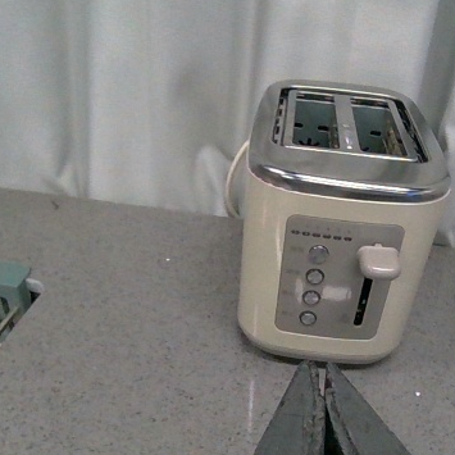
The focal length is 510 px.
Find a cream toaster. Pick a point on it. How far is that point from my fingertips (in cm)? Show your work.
Where the fingertips would meet: at (315, 378), depth: about 10.2 cm
Cream toaster: at (347, 187), depth: about 34.6 cm
Ahead = object depth - fingertip depth = 34.6 - 10.2 = 24.4 cm
Right of the fingertips: about 4.6 cm
Down from the fingertips: about -8.5 cm
Total distance = sqrt(ahead^2 + right^2 + down^2) = sqrt(24.4^2 + 4.6^2 + (-8.5)^2) = 26.2 cm
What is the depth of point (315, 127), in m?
0.450
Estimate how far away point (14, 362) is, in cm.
43.1
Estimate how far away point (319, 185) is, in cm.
34.6
